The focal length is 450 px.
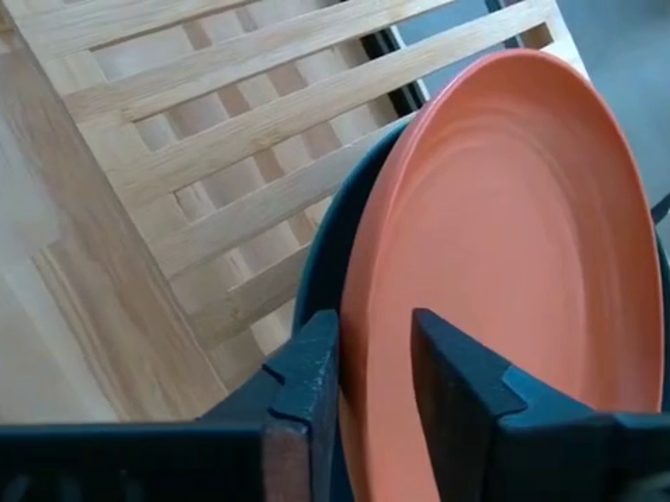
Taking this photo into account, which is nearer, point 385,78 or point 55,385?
point 385,78

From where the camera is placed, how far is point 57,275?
283mm

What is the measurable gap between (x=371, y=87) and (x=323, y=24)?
0.032m

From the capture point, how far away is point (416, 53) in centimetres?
20.7

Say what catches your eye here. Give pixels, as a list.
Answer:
- dark teal plate (324, 265)

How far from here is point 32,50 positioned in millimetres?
142

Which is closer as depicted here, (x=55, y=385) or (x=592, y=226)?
(x=592, y=226)

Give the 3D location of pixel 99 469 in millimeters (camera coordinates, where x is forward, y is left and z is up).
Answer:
(35, 18, -17)

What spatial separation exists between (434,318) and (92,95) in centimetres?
13.1

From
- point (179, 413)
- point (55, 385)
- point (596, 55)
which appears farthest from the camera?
point (596, 55)

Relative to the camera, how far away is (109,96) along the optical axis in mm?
150

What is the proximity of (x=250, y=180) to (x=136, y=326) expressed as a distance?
0.432 feet

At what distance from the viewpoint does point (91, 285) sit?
29.0 centimetres

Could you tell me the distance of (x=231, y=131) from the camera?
0.547 feet

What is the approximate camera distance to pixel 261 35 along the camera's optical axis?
17.6cm

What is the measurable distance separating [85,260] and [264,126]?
0.187 meters

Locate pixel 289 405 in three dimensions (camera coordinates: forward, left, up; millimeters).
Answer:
(62, 6, -21)

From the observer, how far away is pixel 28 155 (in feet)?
0.927
